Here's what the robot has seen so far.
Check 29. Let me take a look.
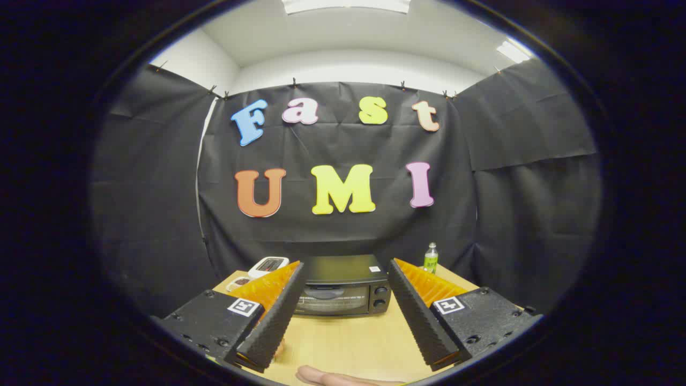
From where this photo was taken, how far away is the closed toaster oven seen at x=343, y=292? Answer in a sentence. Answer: The camera is 43.6 cm from the closed toaster oven seen at x=343, y=292.
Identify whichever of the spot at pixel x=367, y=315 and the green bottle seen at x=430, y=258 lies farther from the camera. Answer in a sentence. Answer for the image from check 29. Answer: The green bottle seen at x=430, y=258 sits farther back.
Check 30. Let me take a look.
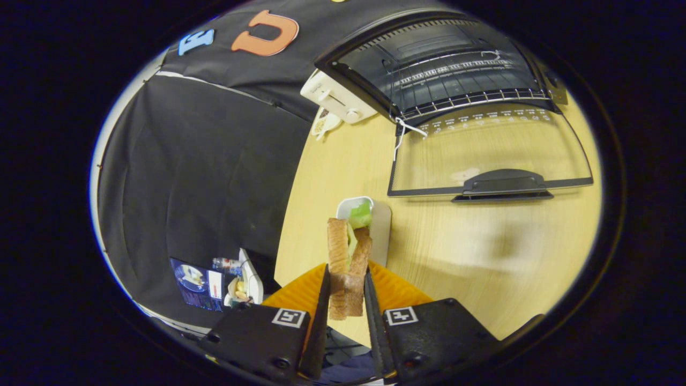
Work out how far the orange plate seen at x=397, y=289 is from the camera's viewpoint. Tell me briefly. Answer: Looks like 9.4 cm.
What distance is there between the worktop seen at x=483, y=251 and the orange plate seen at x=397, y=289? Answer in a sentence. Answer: That's roughly 13.2 cm.
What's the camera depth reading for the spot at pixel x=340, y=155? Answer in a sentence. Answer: It's roughly 41.2 cm from the lens.
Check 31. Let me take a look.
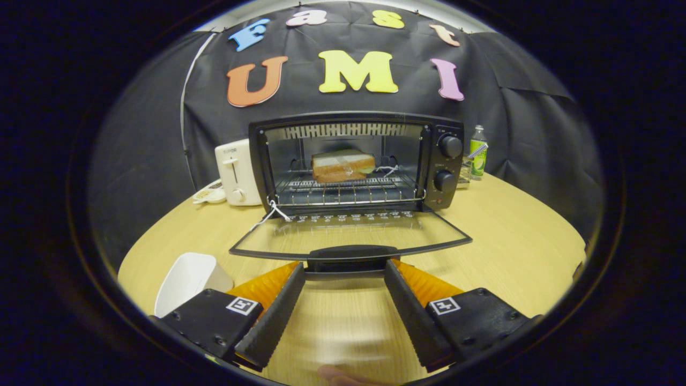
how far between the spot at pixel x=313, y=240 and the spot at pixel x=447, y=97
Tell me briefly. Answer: Looks like 92.3 cm.
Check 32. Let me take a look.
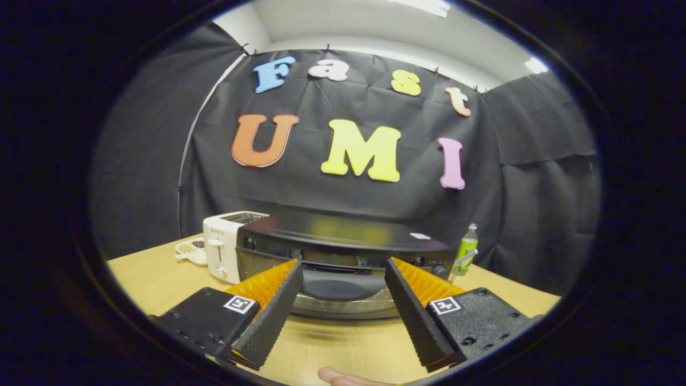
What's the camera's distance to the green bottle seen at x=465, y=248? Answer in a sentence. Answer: Its depth is about 46.5 cm.
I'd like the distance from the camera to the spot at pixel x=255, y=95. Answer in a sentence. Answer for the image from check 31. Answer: It's roughly 56.6 cm from the lens.
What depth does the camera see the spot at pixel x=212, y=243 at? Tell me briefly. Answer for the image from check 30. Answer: Roughly 71.4 cm.
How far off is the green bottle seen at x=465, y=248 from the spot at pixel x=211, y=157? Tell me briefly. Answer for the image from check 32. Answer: Around 117.9 cm, point to point.
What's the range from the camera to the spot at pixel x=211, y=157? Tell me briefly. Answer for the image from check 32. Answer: Maybe 67.2 cm.
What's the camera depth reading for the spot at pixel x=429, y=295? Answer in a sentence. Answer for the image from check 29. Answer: I'd estimate 8.2 cm.
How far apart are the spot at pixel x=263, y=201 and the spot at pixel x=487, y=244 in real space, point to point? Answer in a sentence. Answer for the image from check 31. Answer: My estimate is 38.6 cm.
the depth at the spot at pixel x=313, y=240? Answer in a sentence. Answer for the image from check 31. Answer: It's about 25.9 cm away.
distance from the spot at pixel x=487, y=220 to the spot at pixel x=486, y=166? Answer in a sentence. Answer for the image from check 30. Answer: That's roughly 7.9 cm.
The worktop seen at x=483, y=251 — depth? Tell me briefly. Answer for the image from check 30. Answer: 14.6 cm.
